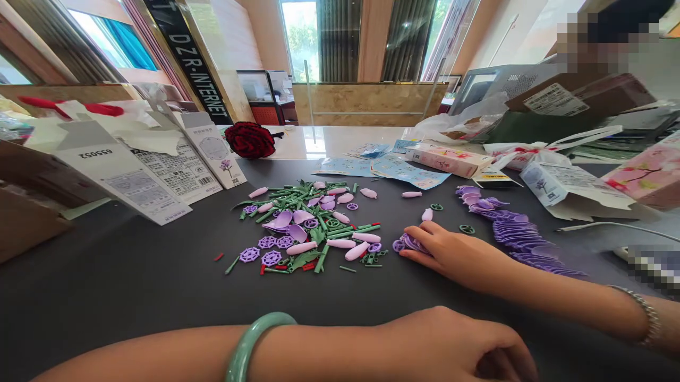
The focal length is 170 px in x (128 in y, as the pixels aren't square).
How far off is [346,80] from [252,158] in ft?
7.471

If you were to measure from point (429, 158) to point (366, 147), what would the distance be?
0.860ft

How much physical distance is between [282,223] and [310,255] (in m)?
0.093

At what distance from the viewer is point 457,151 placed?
49.0 centimetres

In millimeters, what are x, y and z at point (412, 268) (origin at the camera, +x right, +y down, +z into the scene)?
(103, 144, 234)

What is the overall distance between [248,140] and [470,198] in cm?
63.4

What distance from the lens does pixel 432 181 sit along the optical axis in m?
0.435

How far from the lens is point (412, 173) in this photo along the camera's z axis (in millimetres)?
472

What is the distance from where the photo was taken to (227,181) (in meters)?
0.407

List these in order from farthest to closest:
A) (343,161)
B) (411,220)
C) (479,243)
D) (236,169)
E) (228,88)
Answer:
(228,88) → (343,161) → (236,169) → (411,220) → (479,243)

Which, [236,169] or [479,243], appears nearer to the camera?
[479,243]

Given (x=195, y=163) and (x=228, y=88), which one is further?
(x=228, y=88)

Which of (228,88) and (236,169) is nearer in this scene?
(236,169)

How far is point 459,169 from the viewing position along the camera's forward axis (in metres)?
0.453

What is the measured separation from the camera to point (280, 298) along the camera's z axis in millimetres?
211

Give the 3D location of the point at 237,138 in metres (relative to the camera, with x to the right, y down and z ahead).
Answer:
(-0.314, -0.220, 0.515)

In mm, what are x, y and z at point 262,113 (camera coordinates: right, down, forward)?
(-1340, -1830, 2922)

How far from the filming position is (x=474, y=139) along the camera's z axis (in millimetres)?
734

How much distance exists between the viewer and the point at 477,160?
16.93 inches

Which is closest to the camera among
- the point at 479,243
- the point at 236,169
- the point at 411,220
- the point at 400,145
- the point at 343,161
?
the point at 479,243

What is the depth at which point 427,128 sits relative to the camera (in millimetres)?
812

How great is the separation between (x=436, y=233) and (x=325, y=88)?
250.4 cm

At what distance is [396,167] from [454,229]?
0.931 ft
